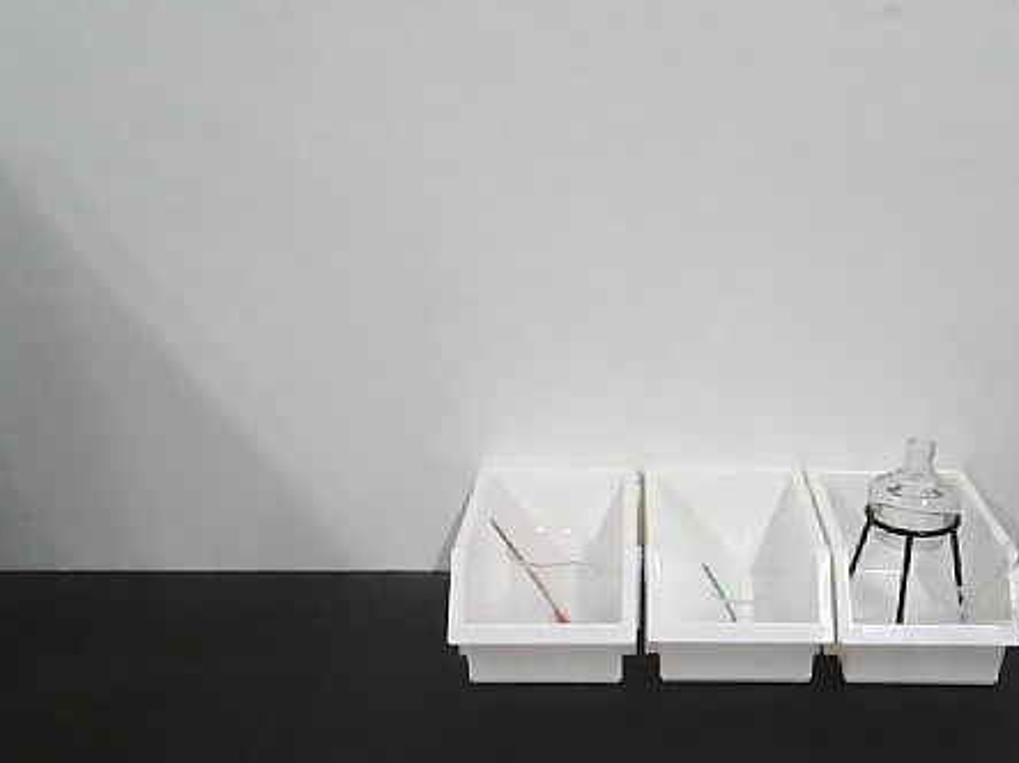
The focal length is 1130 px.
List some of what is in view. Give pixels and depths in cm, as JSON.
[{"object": "small glass beaker in bin", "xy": [555, 548], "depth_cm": 111.5}, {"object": "round glass flask", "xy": [916, 509], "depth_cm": 96.7}, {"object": "black wire tripod stand", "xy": [953, 529], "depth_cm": 105.0}]
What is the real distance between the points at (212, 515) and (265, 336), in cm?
19.5
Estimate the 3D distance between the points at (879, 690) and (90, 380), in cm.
78.7
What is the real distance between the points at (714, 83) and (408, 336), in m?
0.352
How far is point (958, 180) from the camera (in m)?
1.004
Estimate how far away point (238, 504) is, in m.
1.125
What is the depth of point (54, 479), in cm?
111.2
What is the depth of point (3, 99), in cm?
96.3
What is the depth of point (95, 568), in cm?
115.1
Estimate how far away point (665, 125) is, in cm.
97.9
